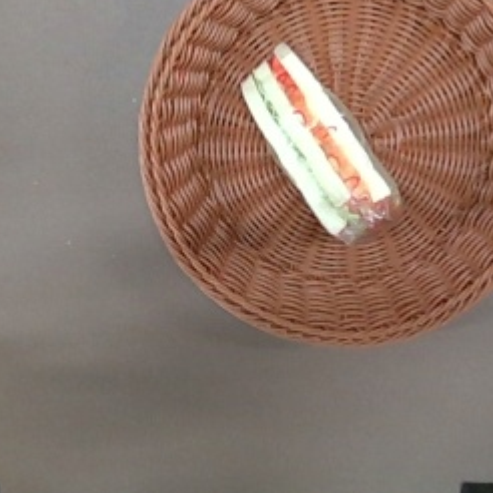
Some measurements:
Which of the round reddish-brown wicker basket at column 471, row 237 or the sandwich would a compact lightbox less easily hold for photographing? the round reddish-brown wicker basket
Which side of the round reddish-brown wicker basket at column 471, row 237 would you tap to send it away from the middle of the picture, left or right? left
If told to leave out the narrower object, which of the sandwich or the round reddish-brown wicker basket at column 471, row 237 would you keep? the round reddish-brown wicker basket
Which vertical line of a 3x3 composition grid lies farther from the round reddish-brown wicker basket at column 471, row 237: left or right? left
